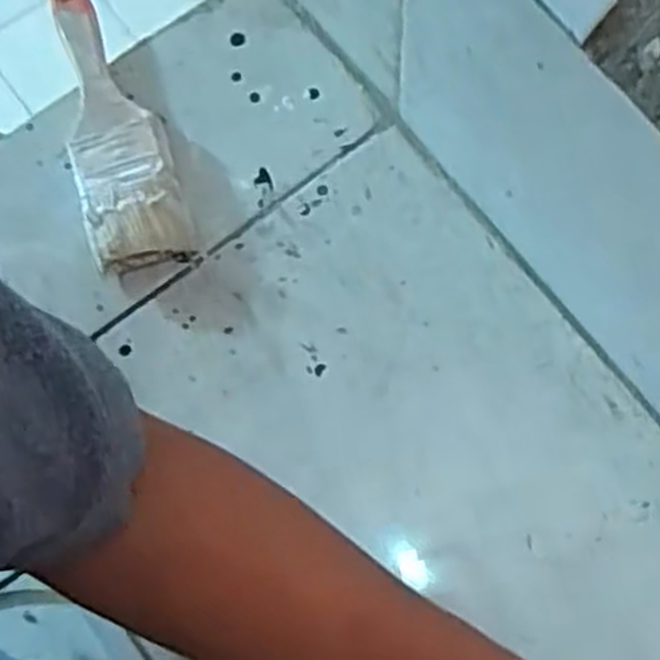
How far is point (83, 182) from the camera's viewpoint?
0.50 meters

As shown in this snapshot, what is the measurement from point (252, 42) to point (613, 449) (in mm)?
297

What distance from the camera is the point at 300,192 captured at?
19.74 inches

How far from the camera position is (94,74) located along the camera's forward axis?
1.677 feet

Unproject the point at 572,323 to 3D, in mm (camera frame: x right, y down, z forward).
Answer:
(123, -3, 465)

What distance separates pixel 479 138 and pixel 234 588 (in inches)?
9.10

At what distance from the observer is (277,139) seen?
51.2 centimetres

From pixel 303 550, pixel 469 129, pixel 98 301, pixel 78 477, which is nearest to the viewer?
pixel 78 477

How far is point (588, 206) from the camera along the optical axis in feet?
1.29

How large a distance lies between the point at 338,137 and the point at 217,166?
0.07 meters

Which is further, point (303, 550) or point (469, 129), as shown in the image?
point (469, 129)

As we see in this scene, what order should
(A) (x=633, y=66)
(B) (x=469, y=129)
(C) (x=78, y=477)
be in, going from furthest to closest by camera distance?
(B) (x=469, y=129)
(C) (x=78, y=477)
(A) (x=633, y=66)

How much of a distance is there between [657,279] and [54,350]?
0.24 m

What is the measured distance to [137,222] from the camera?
48.5 cm

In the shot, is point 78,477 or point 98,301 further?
point 98,301

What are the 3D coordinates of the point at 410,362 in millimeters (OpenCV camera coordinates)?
(41, 16, 471)

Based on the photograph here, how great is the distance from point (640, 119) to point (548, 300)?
0.16m

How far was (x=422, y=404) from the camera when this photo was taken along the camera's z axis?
1.515ft

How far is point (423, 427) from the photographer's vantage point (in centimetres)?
45.8

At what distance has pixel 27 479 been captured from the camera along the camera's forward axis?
32.9 cm

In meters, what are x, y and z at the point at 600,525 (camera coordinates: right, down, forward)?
(0.131, 0.094, 0.437)

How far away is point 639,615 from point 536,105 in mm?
240

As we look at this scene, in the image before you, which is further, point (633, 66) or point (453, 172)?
point (453, 172)
